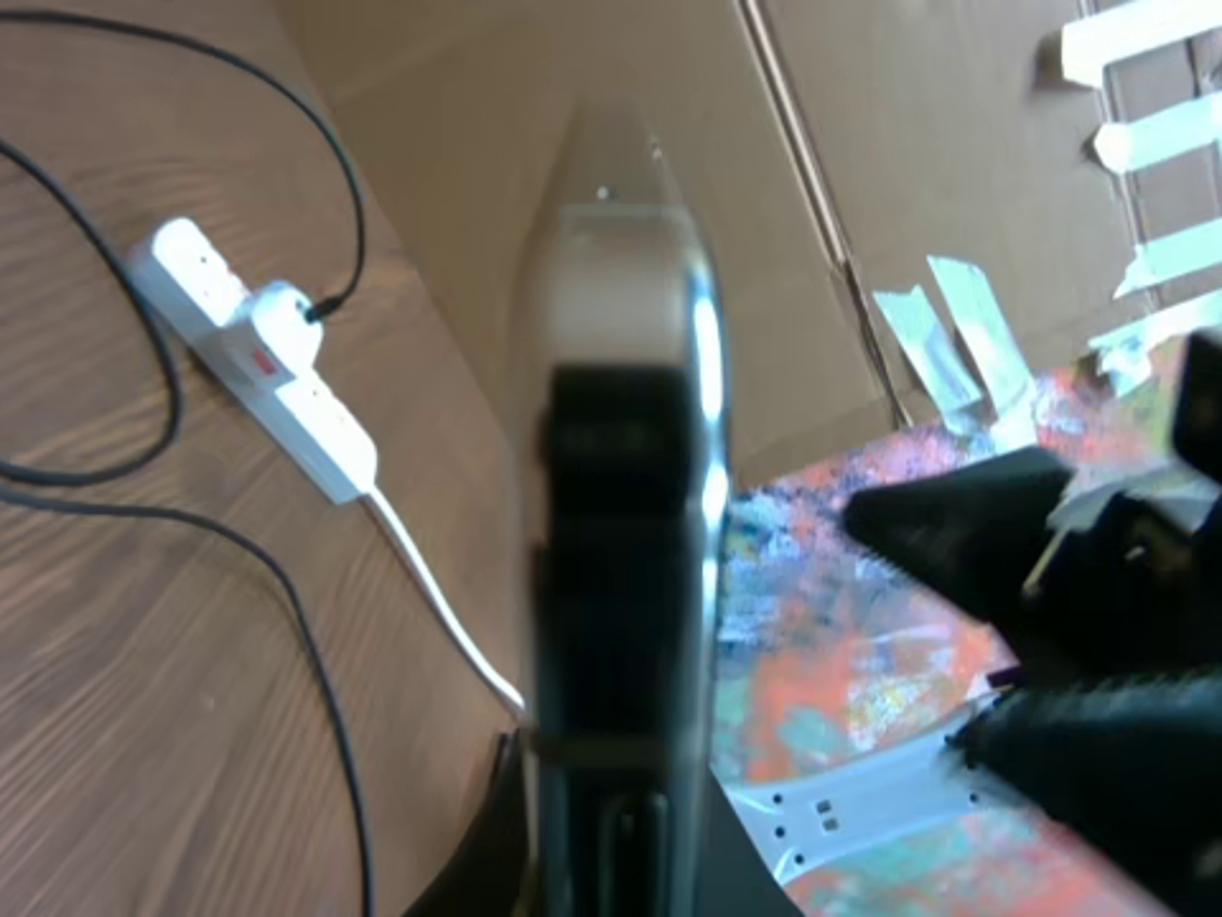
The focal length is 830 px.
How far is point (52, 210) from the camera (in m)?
0.426
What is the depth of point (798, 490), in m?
1.054
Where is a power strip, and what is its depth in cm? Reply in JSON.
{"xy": [245, 329], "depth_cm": 47.3}
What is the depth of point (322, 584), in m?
0.520
